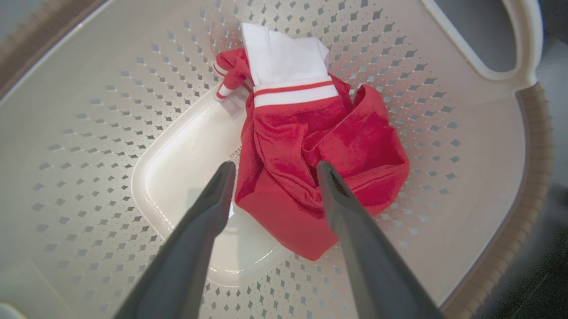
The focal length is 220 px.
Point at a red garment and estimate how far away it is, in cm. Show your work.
Position in the image: (334, 130)
Edge pixels: (241, 207), (382, 101)
Size in pixels = √((382 − 241)² + (207 − 101)²) = 176 px
True size ≈ 14.0 cm
Distance from the camera = focal length × true size / size in pixels = 220 × 14.0 / 176 = 17.5 cm
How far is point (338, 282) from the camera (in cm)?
15.6
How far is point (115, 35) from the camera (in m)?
0.119
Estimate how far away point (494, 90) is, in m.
0.126
